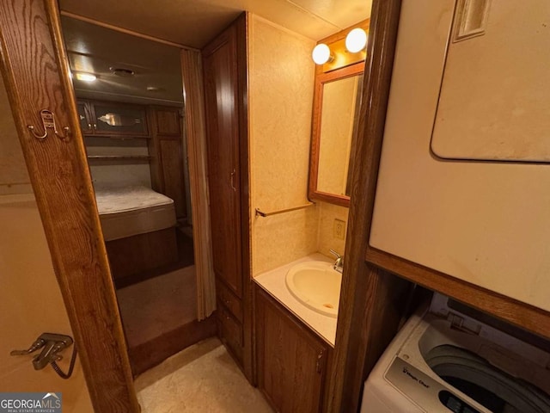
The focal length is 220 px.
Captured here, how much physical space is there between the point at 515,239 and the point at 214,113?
4.93ft

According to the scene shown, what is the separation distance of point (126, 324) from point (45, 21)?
2156 mm

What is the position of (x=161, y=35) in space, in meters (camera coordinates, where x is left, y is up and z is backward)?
(0.68, 1.02, -1.33)

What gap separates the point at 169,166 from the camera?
4.13m

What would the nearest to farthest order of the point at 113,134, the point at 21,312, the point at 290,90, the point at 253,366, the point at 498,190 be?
the point at 498,190 < the point at 21,312 < the point at 290,90 < the point at 253,366 < the point at 113,134

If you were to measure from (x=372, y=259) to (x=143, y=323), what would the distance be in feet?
7.04

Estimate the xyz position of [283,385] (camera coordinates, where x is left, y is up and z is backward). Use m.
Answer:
(-0.05, -1.03, -1.27)

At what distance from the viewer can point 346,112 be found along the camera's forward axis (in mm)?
1324

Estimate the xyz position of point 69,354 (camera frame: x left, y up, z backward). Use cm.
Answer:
(89, -64, -96)

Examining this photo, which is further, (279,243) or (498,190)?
(279,243)

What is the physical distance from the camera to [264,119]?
1.22m

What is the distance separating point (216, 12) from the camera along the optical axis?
1071mm

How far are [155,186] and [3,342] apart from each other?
3.69 metres

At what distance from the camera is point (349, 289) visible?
0.70 m

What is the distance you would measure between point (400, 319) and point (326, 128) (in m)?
1.12

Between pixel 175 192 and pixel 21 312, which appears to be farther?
pixel 175 192

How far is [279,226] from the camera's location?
1455 millimetres

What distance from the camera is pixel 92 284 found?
805 mm

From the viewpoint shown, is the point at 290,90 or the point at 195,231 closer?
the point at 290,90

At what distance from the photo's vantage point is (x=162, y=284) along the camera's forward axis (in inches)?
102

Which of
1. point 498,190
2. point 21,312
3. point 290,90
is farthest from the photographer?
point 290,90

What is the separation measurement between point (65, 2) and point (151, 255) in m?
2.47

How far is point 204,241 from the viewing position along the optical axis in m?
1.81
